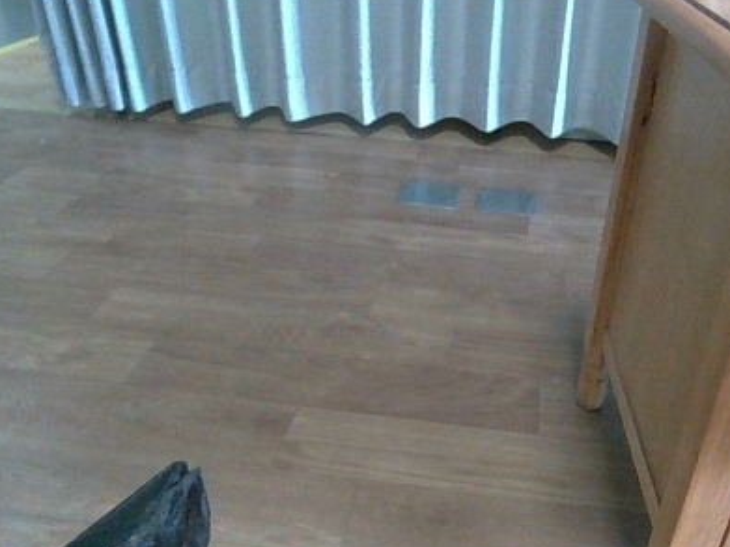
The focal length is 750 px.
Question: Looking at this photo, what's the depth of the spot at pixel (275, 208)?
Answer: From where the picture was taken, the spot at pixel (275, 208) is about 150.5 centimetres away.

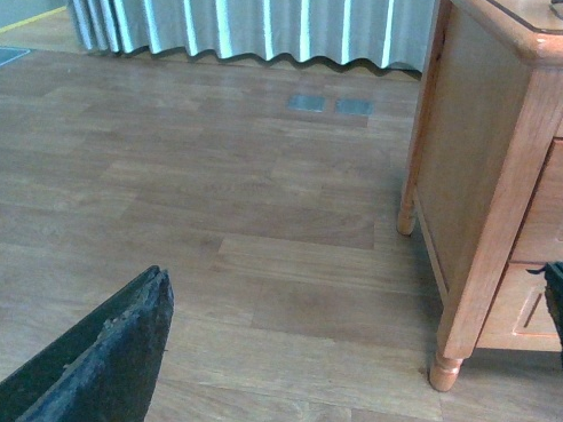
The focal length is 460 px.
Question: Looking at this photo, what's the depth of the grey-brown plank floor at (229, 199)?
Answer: From where the picture was taken, the grey-brown plank floor at (229, 199) is about 106.9 centimetres away.

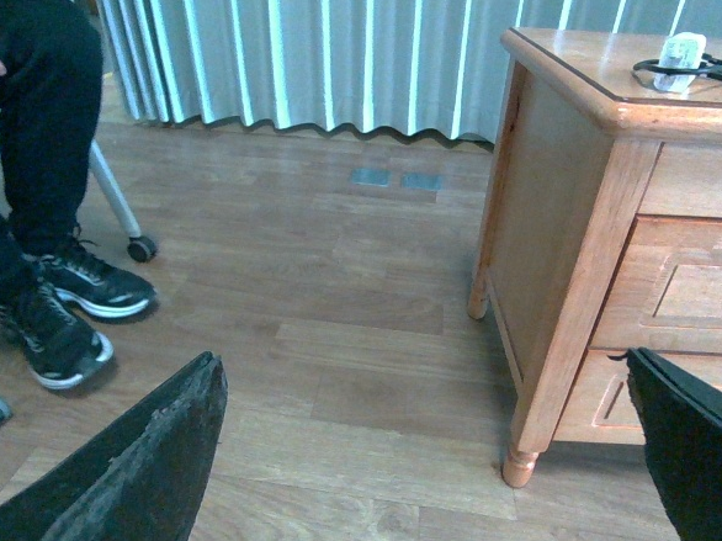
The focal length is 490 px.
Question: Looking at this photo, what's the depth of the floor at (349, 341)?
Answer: From where the picture was taken, the floor at (349, 341) is about 90.2 centimetres away.

